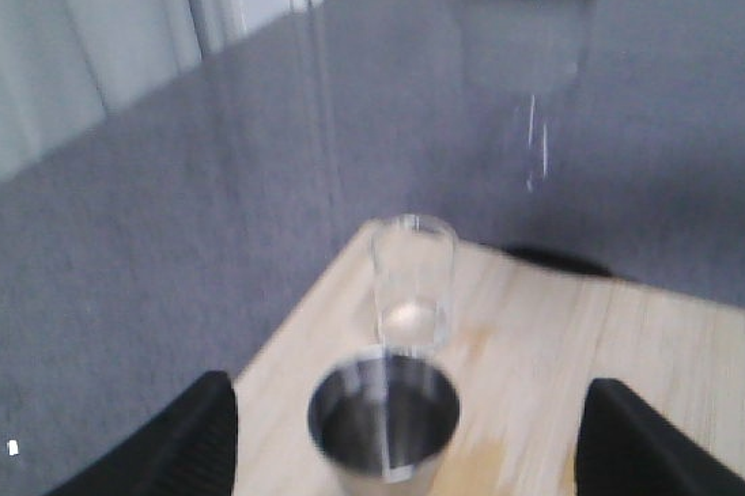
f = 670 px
- Give the straight-line distance between the jigger and the tool tip. (in centimeters) No need to be exact. Number only.
= 11
